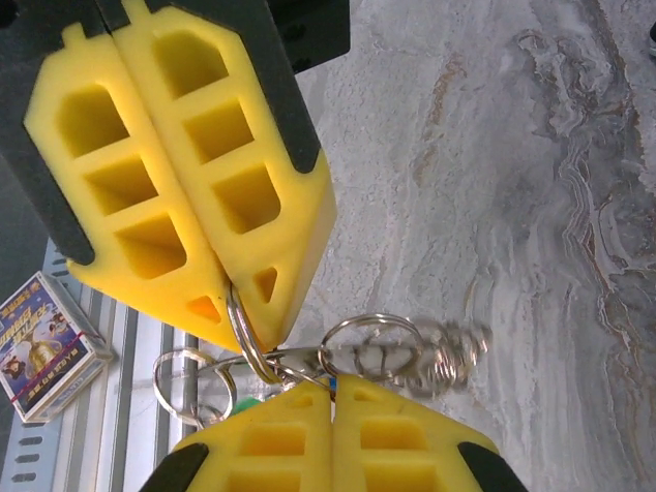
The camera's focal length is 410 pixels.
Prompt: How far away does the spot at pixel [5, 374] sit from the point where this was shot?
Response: It's roughly 26.8 cm from the lens.

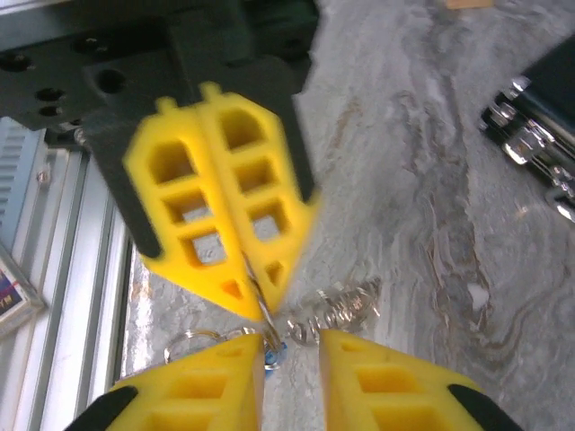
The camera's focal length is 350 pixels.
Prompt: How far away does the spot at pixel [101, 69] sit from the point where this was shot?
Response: It's roughly 8.7 cm from the lens.

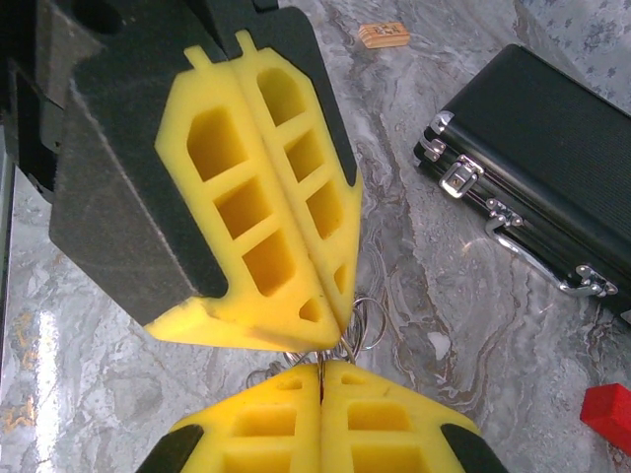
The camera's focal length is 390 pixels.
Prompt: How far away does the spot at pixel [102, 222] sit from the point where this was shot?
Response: It's roughly 6.4 cm from the lens.

